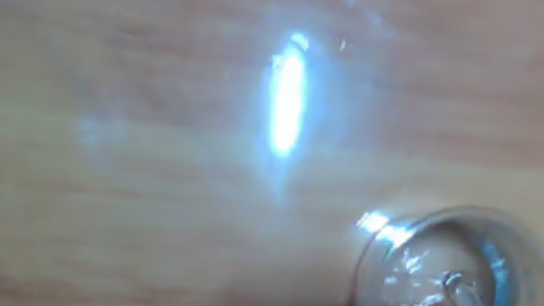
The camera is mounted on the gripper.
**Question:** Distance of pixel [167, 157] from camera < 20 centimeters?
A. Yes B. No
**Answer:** B. No

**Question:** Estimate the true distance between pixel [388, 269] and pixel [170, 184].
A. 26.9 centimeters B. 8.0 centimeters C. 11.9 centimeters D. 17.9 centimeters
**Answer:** C. 11.9 centimeters

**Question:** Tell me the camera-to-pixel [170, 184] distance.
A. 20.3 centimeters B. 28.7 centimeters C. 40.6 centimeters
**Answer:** C. 40.6 centimeters

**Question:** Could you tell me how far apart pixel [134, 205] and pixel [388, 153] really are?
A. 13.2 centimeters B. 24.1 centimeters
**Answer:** A. 13.2 centimeters

